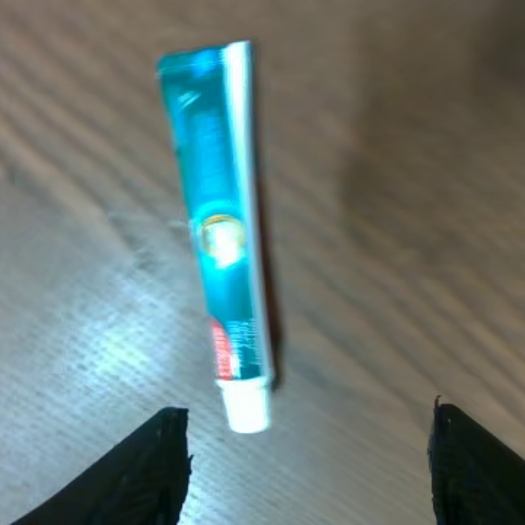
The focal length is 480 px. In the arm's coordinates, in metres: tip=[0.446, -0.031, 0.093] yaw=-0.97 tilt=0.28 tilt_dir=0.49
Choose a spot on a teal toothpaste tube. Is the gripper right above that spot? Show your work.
Teal toothpaste tube: at (204, 75)
Going straight down, the gripper lands at: (288, 303)
Gap right in the picture ~ -0.031 m
Gap up in the picture ~ 0.086 m
Picture right, in the arm's axes = (cos(yaw), sin(yaw)) = (cos(-0.97), sin(-0.97)) = (0.565, -0.825)
Picture up, in the arm's axes = (-sin(yaw), cos(yaw)) = (0.825, 0.565)
Move = gap right * picture right + gap up * picture up = -0.031 * (0.565, -0.825) + 0.086 * (0.825, 0.565) = (0.053, 0.074) m
Target = tip + move = (0.446, -0.031) + (0.053, 0.074) = (0.499, 0.043) m
Distance to move = sqrt(0.053**2 + 0.074**2) = 0.091 m
Lined up (within 0.02 m)? 0.091 >= 0.02, so no
